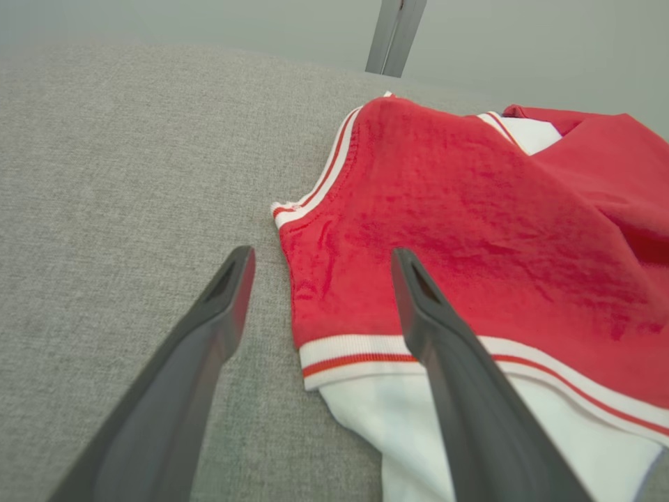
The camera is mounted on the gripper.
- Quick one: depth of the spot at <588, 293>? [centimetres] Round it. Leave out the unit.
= 16
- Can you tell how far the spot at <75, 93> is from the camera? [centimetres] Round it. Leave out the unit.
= 22
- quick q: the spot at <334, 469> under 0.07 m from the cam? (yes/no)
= No.
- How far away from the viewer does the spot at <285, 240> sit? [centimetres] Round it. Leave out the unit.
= 16
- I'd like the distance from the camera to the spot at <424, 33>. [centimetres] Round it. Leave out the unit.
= 60
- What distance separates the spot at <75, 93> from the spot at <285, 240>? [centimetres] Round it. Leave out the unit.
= 20
